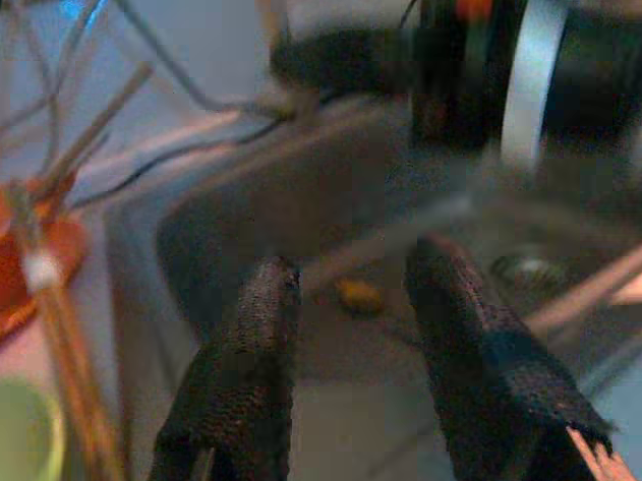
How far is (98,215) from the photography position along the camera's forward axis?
42.3 centimetres

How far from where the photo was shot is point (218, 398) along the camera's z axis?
0.060m

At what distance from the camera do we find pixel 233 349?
0.218 feet

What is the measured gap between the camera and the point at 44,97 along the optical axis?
1.365 ft

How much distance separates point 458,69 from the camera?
0.125 meters

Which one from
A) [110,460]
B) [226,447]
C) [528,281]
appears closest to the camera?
[226,447]

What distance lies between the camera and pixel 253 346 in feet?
0.220

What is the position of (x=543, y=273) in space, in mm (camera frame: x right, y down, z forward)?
(264, 39, 486)

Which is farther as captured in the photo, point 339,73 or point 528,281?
point 528,281

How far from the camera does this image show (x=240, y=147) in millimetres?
505

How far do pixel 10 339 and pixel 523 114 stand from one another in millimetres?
312

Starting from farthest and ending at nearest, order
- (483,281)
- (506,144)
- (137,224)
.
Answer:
(137,224) → (506,144) → (483,281)

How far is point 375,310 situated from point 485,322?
412 mm

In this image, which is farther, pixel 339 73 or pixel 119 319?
pixel 119 319

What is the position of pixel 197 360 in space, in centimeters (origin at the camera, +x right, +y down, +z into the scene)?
(-2.0, 2.0, 6.7)

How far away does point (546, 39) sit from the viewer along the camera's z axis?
111 millimetres

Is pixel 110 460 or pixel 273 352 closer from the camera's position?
pixel 273 352

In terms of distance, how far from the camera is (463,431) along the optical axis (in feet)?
0.223

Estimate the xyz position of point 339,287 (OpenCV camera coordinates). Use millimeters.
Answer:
(22, 58, 504)

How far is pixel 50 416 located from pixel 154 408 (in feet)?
0.130

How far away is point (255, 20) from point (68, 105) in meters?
0.232

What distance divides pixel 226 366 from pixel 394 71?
10.6 centimetres

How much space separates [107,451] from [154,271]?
0.157m
